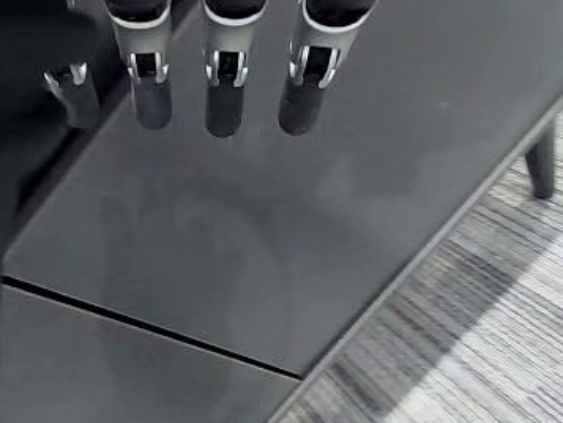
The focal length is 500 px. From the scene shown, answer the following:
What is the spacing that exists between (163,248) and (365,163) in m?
0.156

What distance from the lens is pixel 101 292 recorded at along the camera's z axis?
0.903 ft

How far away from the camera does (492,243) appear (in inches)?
26.38

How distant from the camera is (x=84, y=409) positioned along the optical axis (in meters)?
0.313

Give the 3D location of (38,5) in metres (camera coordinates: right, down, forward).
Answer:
(-0.031, -0.027, 0.061)

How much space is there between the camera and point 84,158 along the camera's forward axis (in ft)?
0.759

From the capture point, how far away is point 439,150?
0.409 metres

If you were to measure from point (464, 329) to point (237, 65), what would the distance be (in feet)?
1.856

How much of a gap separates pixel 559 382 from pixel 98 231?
52.5 cm

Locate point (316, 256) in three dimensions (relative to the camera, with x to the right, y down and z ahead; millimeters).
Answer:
(24, 34, 382)

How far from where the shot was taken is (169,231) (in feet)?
0.936

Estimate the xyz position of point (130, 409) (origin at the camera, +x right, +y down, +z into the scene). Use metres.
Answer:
(-0.109, 0.144, 0.341)

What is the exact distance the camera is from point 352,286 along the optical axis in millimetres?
435

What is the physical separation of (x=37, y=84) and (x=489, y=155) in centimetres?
44.0

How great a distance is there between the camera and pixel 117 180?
0.815 ft

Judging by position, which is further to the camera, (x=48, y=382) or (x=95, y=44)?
(x=48, y=382)

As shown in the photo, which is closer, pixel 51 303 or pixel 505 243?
pixel 51 303

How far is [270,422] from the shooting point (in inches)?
18.76

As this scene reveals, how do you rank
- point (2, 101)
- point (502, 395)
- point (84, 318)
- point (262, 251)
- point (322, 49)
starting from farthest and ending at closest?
point (502, 395)
point (262, 251)
point (84, 318)
point (322, 49)
point (2, 101)

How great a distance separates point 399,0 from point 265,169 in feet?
0.394

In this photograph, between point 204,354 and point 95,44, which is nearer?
point 95,44

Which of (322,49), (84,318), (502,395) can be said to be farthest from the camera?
(502,395)

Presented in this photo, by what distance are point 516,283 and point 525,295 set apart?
0.018 meters
